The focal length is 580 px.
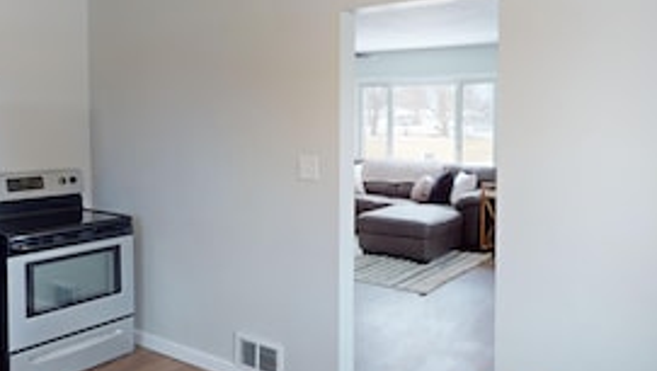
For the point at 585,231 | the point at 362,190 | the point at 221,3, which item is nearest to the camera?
the point at 585,231

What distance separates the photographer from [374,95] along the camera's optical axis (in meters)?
8.15

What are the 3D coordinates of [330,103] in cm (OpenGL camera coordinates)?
(2, 41, -281)

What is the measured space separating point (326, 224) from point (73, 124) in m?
2.07

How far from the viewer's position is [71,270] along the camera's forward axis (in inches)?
134

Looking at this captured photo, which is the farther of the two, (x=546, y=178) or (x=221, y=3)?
(x=221, y=3)

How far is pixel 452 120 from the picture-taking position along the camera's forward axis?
7.40 meters

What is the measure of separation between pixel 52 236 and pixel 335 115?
67.6 inches

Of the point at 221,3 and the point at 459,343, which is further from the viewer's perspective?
the point at 459,343

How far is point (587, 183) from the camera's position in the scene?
2055 millimetres

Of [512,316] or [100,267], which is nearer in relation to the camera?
[512,316]

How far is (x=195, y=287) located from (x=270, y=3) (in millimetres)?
1702

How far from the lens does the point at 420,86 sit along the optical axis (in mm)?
7652

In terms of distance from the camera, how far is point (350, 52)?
9.23 ft

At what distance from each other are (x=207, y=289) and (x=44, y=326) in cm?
84

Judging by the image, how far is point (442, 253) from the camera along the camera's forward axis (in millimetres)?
5952

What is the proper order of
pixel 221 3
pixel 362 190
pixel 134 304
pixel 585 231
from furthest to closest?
1. pixel 362 190
2. pixel 134 304
3. pixel 221 3
4. pixel 585 231

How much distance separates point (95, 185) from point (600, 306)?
3.27m

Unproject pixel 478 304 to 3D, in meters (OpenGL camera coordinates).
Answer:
(1.19, -0.91, -4.53)

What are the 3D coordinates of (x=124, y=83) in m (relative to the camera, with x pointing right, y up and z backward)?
(-1.28, 0.67, -3.77)

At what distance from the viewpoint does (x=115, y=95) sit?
385 centimetres

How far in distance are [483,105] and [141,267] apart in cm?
482

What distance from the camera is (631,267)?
199cm
